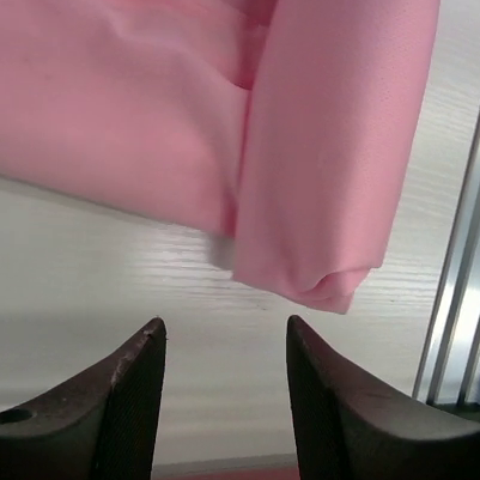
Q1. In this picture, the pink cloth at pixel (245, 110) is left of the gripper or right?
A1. Right.

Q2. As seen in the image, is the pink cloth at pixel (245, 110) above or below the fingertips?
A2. Above.

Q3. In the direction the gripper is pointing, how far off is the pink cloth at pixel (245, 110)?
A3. 11.3 cm.

